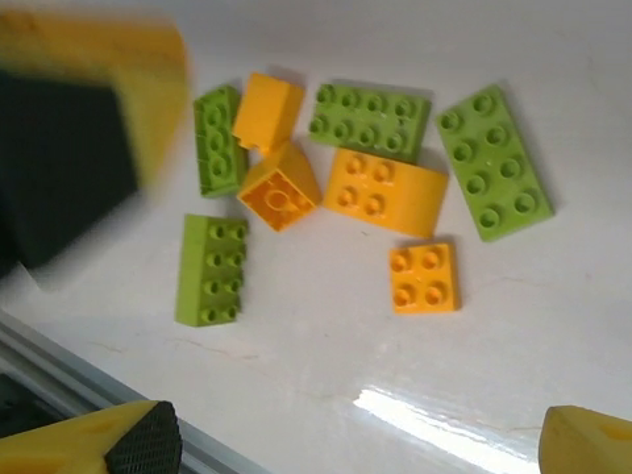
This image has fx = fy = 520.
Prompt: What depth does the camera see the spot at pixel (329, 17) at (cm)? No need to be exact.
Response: approximately 29 centimetres

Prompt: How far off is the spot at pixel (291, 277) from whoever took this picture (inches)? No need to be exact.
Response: approximately 12 inches

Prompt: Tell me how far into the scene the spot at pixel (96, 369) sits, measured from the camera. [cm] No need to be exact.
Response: approximately 41 centimetres

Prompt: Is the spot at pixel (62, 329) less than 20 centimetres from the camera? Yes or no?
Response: no

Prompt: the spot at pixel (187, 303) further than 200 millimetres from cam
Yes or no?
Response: yes

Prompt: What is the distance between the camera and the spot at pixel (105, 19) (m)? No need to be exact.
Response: approximately 0.16 metres

